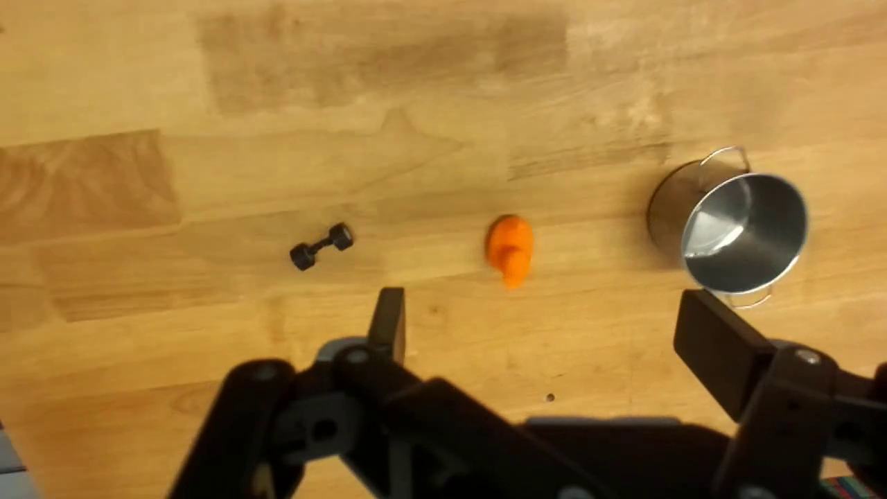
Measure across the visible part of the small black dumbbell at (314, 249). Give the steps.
Real size ≈ 5.5 cm
Edges: (292, 261), (351, 231)
Size in the image = sqrt((351 - 292)^2 + (261 - 231)^2) = 66 px
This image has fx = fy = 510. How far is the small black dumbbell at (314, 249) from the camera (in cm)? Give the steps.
Depth = focal length * real size / size in the image = 510 * 5.5 / 66 = 42.5 cm
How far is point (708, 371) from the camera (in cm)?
14.2
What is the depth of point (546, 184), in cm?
42.3
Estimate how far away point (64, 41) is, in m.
0.370
